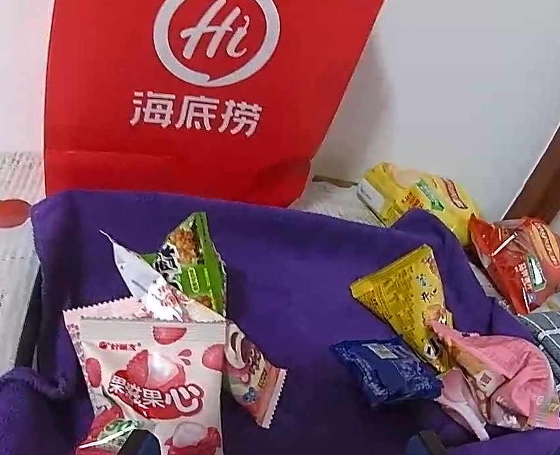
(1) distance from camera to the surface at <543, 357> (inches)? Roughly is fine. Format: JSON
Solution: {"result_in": 8}
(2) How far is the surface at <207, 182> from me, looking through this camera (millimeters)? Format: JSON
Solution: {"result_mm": 331}
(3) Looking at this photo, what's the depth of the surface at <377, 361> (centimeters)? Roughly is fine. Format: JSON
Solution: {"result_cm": 23}
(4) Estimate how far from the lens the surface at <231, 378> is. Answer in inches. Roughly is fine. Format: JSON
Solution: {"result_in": 7}
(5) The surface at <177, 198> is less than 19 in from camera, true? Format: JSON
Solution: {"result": true}
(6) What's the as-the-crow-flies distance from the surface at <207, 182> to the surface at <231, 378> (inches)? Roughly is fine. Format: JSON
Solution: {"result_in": 7}
